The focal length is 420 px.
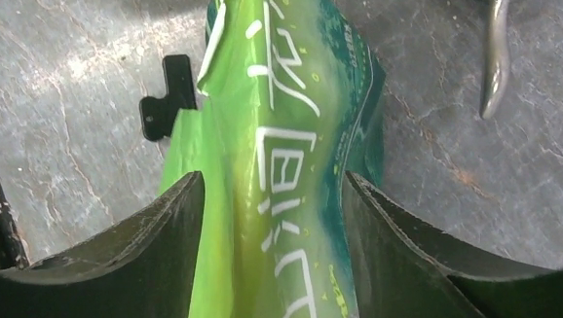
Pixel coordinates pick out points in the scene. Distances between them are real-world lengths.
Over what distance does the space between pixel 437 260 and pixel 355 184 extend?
0.06 meters

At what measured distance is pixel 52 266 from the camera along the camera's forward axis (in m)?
0.07

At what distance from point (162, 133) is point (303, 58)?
19.9 cm

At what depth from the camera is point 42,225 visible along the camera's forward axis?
0.35m

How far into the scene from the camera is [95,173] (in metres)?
0.35

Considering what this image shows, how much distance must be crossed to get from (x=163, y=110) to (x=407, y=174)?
0.689 ft

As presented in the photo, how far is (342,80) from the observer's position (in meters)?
0.20

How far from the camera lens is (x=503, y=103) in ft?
1.16

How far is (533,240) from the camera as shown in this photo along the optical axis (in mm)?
358

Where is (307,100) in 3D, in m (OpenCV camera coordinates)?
(0.011, -0.024, 0.171)

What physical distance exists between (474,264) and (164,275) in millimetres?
66

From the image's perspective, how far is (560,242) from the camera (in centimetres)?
35.8

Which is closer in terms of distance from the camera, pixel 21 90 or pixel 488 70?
pixel 488 70

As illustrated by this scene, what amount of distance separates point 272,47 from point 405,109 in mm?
220

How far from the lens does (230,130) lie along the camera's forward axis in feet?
0.52

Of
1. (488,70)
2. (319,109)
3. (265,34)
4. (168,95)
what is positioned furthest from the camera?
(168,95)

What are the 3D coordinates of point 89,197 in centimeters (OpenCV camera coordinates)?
(-16.2, 3.2, 35.4)

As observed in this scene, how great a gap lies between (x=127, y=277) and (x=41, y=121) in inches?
13.06

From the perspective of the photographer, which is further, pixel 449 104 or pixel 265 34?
pixel 449 104

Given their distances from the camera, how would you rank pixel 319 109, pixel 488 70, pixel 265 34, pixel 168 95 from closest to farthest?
pixel 265 34, pixel 319 109, pixel 488 70, pixel 168 95

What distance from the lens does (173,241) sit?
0.350 ft

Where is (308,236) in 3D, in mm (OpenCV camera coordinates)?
(11, 31, 171)

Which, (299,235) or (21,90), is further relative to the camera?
(21,90)
